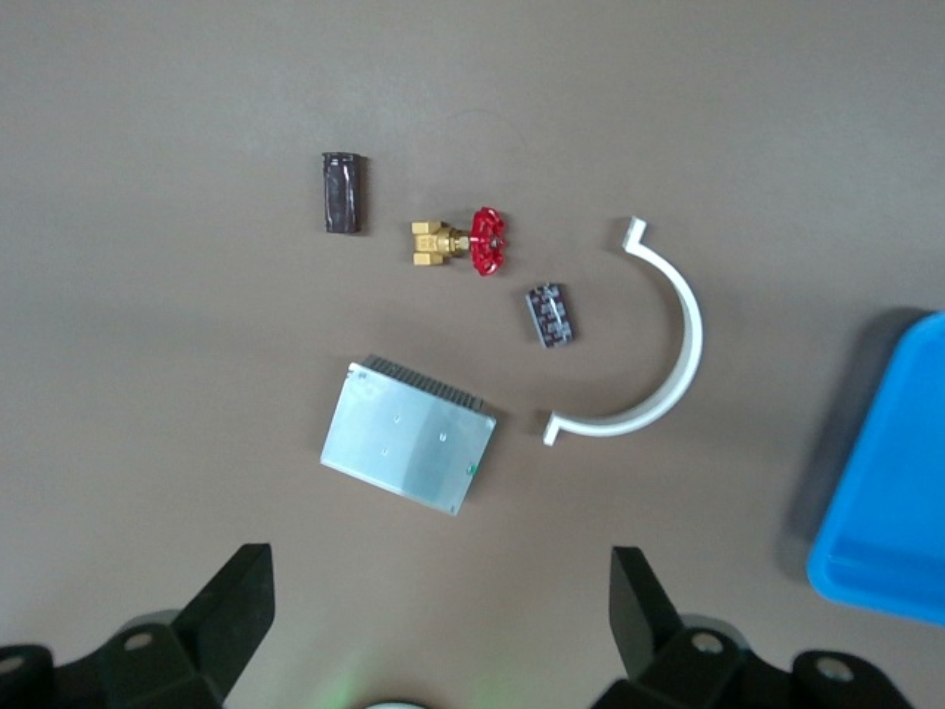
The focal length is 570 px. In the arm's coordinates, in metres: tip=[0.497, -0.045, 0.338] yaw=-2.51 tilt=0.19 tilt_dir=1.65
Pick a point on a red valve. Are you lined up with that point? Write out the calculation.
Red valve: at (488, 242)
Going straight down, the gripper lands at: (503, 336)
Error right in the picture: about -0.009 m
Error up in the picture: about 0.081 m
Picture right, in the arm's axes = (cos(yaw), sin(yaw)) = (cos(-2.51), sin(-2.51)) = (-0.807, -0.590)
Picture up, in the arm's axes = (-sin(yaw), cos(yaw)) = (0.590, -0.807)
Move = error right * picture right + error up * picture up = -0.009 * (-0.807, -0.590) + 0.081 * (0.590, -0.807) = (0.055, -0.060) m
Target = tip + move = (0.497, -0.045) + (0.055, -0.060) = (0.552, -0.105) m
Length of the move = sqrt(0.055^2 + (-0.060)^2) = 0.081 m
Lined up (within 0.02 m)? 0.081 >= 0.02, so no
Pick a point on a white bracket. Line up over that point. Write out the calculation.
White bracket: at (651, 409)
Going straight down, the gripper lands at: (503, 336)
Error right in the picture: about 0.123 m
Error up in the picture: about -0.057 m
Picture right, in the arm's axes = (cos(yaw), sin(yaw)) = (cos(-2.51), sin(-2.51)) = (-0.807, -0.590)
Picture up, in the arm's axes = (-sin(yaw), cos(yaw)) = (0.590, -0.807)
Move = error right * picture right + error up * picture up = 0.123 * (-0.807, -0.590) + (-0.057) * (0.590, -0.807) = (-0.133, -0.027) m
Target = tip + move = (0.497, -0.045) + (-0.133, -0.027) = (0.364, -0.072) m
Length of the move = sqrt((-0.133)^2 + (-0.027)^2) = 0.136 m
Lined up already (within 0.02 m)? 0.136 >= 0.02, so no
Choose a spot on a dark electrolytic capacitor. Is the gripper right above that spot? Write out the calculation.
Dark electrolytic capacitor: at (343, 166)
Going straight down, the gripper lands at: (503, 336)
Error right in the picture: about -0.122 m
Error up in the picture: about 0.141 m
Picture right, in the arm's axes = (cos(yaw), sin(yaw)) = (cos(-2.51), sin(-2.51)) = (-0.807, -0.590)
Picture up, in the arm's axes = (-sin(yaw), cos(yaw)) = (0.590, -0.807)
Move = error right * picture right + error up * picture up = -0.122 * (-0.807, -0.590) + 0.141 * (0.590, -0.807) = (0.182, -0.042) m
Target = tip + move = (0.497, -0.045) + (0.182, -0.042) = (0.679, -0.087) m
Length of the move = sqrt(0.182^2 + (-0.042)^2) = 0.187 m
Lined up (within 0.02 m)? 0.187 >= 0.02, so no
